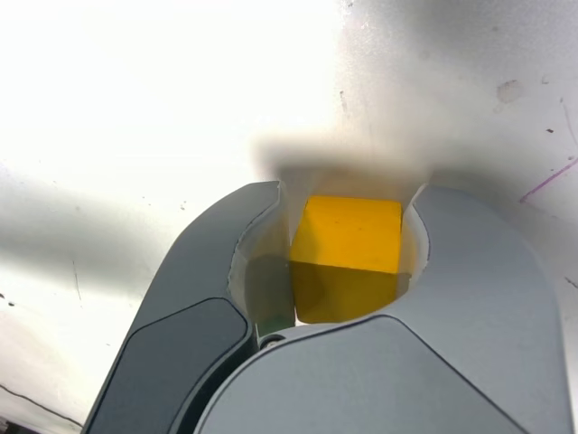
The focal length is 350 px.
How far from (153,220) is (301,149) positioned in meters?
0.103

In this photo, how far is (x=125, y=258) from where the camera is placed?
232 millimetres

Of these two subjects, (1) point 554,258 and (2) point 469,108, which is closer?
(2) point 469,108

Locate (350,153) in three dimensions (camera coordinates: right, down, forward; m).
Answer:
(0.025, -0.025, 0.137)

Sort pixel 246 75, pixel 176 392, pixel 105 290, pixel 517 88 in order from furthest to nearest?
pixel 105 290 > pixel 246 75 > pixel 517 88 > pixel 176 392

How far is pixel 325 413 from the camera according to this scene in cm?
5.0

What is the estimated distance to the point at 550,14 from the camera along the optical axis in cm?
9.4

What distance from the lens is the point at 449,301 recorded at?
0.211 ft

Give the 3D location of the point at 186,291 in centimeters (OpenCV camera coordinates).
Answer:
(-2.2, 1.7, 7.9)

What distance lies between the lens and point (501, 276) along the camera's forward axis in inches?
2.70

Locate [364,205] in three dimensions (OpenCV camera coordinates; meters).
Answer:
(0.032, -0.005, 0.144)

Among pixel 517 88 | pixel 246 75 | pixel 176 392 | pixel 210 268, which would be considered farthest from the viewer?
pixel 246 75

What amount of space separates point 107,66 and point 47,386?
59.3cm

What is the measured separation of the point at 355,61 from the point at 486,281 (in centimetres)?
8.0

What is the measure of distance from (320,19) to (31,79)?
0.132m

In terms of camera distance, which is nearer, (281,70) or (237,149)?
(281,70)

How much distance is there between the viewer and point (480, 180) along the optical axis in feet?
0.426

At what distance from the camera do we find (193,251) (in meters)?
0.089

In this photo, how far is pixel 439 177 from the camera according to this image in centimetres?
13.3

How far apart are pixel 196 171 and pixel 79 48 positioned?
0.217 ft

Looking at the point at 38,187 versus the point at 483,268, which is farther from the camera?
the point at 38,187

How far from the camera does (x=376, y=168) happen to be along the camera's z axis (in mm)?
139

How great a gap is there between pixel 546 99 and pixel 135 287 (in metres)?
0.255
